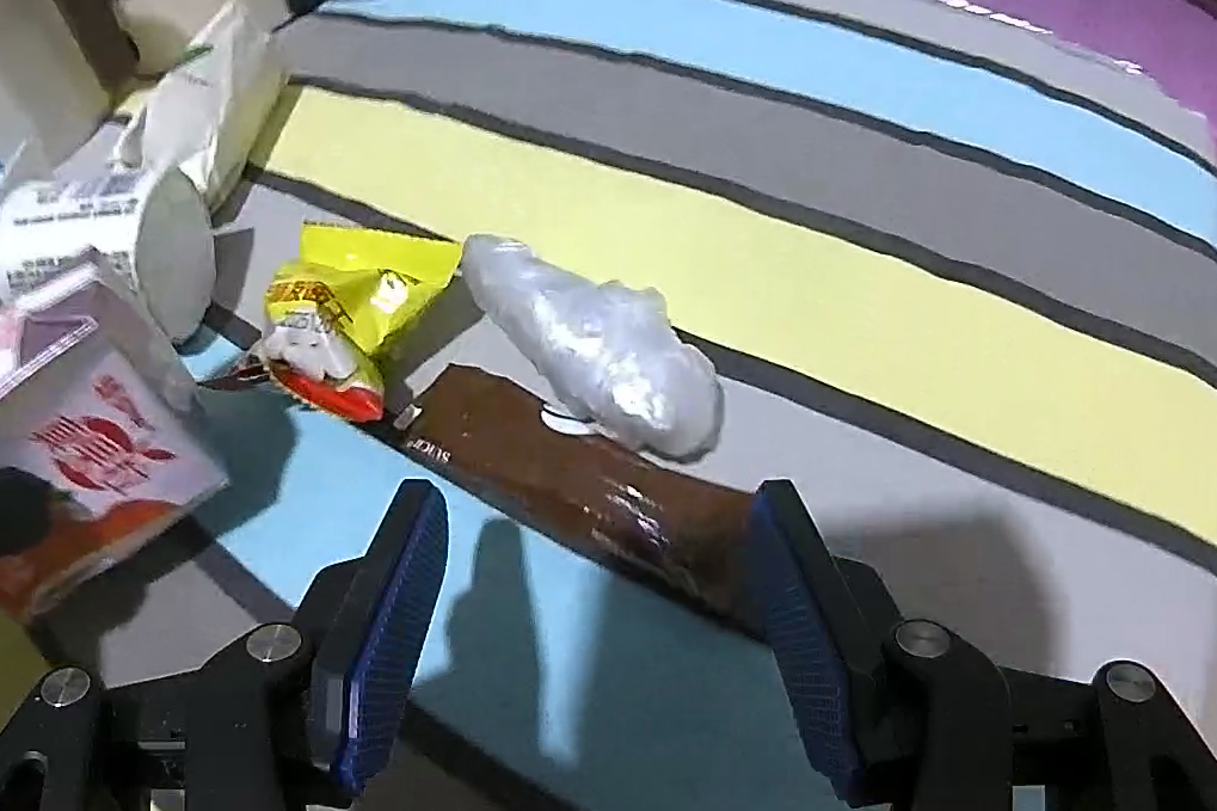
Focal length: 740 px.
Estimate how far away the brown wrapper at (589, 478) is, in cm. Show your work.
Actual size ~ 2.4 cm
Edge pixels: (560, 543), (608, 439)
Apparent size = sqrt((608 - 560)**2 + (543 - 439)**2) = 115 px
Distance from the camera = focal length * actual size / apparent size = 740 * 2.4 / 115 = 15.4 cm
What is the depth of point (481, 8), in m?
0.287
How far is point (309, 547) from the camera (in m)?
0.149
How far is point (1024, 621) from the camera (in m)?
0.118
